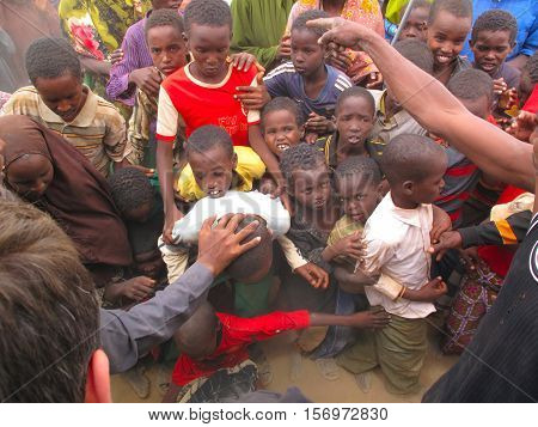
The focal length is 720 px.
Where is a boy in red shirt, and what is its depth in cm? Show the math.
Position in the image: (236, 336)
Endpoints: (176, 363), (381, 310)
Size in pixels = √((381 − 176)² + (363 − 310)²) = 212 px
Physical size ≈ 57.9 cm
Distance from the camera = focal length × physical size / size in pixels = 720 × 57.9 / 212 = 196.6 cm
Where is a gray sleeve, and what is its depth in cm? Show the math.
Position in the image: (151, 318)
Endpoints: (107, 354), (211, 273)
Size in pixels = √((211 − 107)² + (354 − 273)²) = 132 px
Physical size ≈ 32.4 cm
Distance from the camera = focal length × physical size / size in pixels = 720 × 32.4 / 132 = 176.7 cm
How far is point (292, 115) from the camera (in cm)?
251.9
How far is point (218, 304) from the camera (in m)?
1.949
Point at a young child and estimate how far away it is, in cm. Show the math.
Position in the image: (402, 264)
Endpoints: (387, 389), (416, 135)
Size in pixels = √((416 − 387)² + (389 − 135)²) = 256 px
Physical size ≈ 75.0 cm
Distance from the camera = focal length × physical size / size in pixels = 720 × 75.0 / 256 = 210.9 cm
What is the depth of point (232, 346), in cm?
198.8
